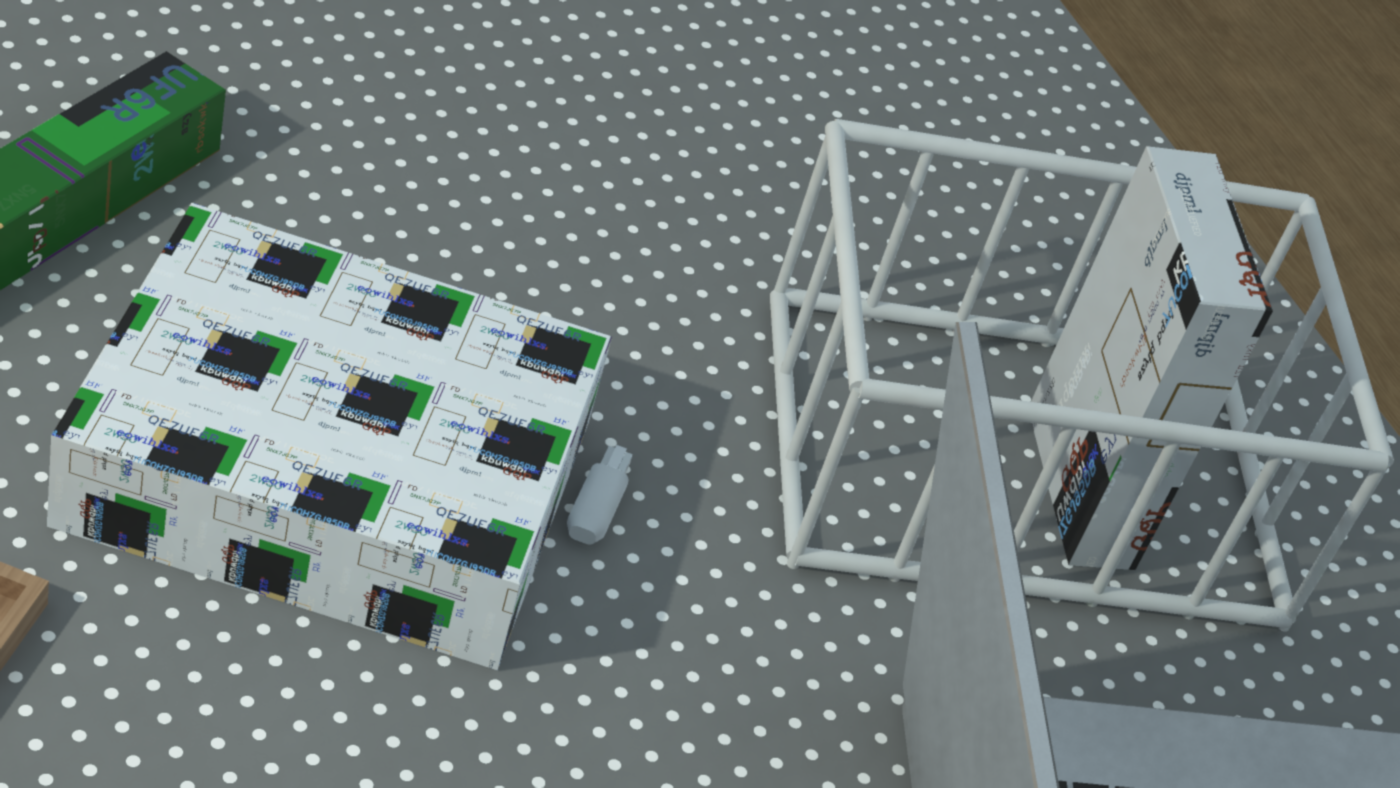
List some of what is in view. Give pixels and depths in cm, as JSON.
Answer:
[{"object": "plug", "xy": [599, 496], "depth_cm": 109.6}]

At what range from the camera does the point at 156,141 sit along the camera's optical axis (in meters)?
1.16

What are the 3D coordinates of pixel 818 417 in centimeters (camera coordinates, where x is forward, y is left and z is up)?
(118.1, -5.7, -1.1)

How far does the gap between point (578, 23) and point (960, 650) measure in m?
0.57

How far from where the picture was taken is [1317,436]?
3.737 ft

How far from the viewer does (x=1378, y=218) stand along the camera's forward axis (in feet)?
9.55

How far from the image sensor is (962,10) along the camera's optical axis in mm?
1450

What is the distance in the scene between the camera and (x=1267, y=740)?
3.553ft

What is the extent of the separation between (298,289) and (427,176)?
0.18 m

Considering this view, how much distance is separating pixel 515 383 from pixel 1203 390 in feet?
0.99

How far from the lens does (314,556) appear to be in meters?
1.01

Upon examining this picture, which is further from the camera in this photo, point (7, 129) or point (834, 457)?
point (7, 129)

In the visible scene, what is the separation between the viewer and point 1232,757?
1072mm

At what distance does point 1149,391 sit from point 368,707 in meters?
0.36

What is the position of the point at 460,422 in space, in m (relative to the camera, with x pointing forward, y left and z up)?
(1.046, 0.103, -0.012)

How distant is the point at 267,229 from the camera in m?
1.10

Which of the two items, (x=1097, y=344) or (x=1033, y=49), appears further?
(x=1033, y=49)

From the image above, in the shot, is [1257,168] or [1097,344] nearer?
[1097,344]
